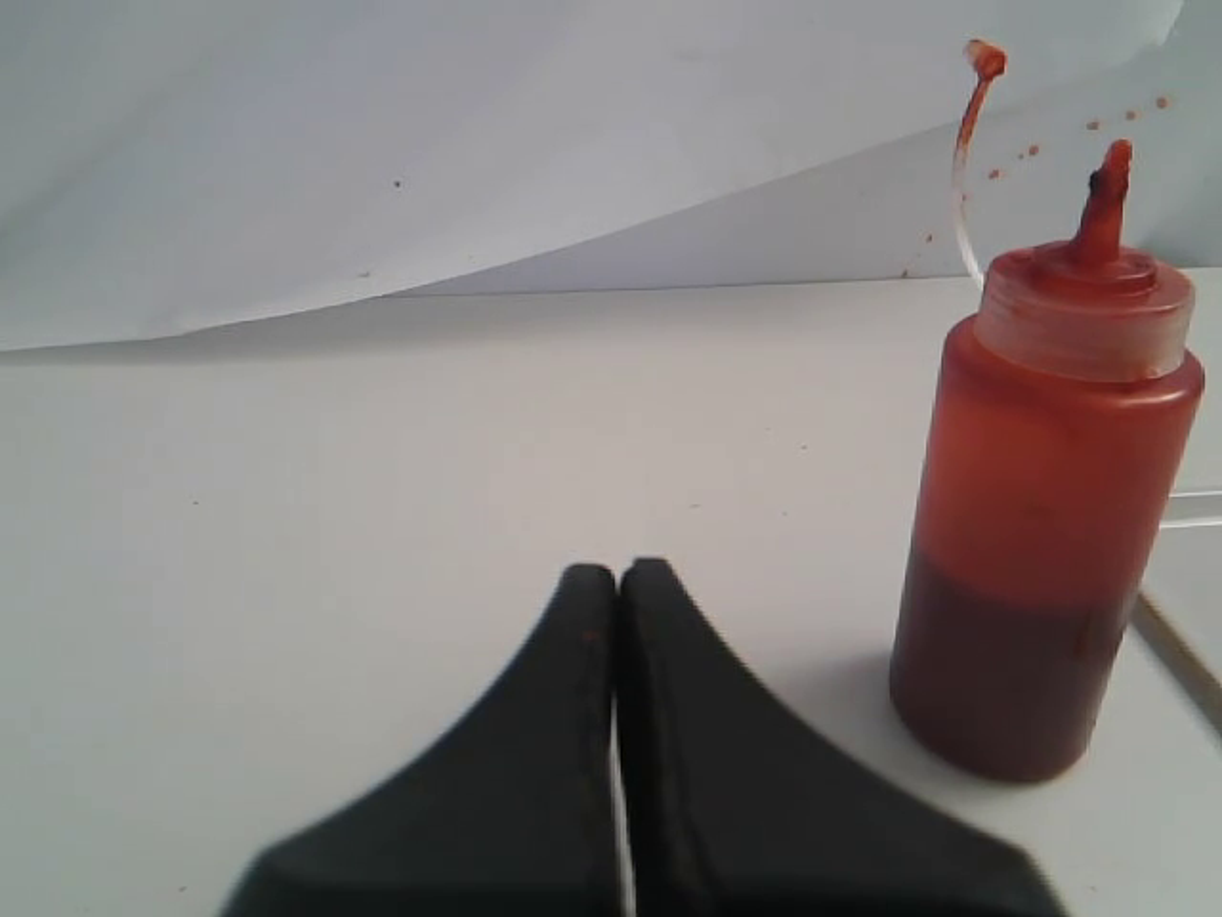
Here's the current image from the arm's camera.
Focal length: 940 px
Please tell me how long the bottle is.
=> Approximately 172 millimeters
